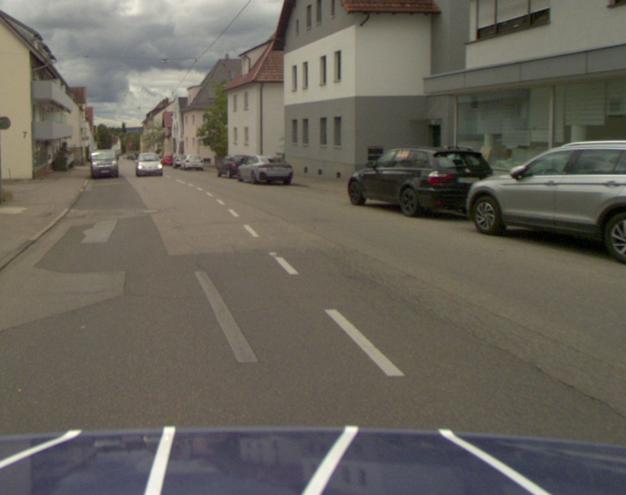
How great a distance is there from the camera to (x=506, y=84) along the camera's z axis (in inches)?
614

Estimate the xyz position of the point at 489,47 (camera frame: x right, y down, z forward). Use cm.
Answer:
(535, -640, 1826)

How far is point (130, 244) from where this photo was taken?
9533mm

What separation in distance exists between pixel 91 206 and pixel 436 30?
18106 mm

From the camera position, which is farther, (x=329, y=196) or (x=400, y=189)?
(x=329, y=196)

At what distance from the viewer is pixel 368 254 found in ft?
29.5

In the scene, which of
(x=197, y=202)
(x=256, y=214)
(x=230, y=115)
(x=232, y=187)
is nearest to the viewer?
(x=256, y=214)

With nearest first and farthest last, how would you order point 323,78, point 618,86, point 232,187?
point 618,86 < point 232,187 < point 323,78

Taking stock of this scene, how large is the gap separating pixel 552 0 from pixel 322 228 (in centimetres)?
992

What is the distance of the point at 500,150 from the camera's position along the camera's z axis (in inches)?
789

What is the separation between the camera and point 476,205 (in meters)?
10.9

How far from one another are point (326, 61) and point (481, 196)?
787 inches

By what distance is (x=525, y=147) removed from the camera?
57.3 ft

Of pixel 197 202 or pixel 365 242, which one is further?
pixel 197 202

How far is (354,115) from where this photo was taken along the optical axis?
25695 millimetres

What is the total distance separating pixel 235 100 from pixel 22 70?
2071 centimetres

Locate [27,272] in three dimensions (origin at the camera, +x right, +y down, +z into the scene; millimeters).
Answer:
(-4121, 432, 7231)

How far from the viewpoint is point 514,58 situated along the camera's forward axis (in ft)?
56.7

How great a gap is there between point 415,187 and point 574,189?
4.37 m

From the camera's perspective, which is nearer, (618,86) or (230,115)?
(618,86)

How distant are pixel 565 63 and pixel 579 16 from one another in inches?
91.4

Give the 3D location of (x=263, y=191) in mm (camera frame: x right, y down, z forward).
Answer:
(-2014, -2156, 21107)

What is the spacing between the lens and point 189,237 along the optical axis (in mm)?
10266
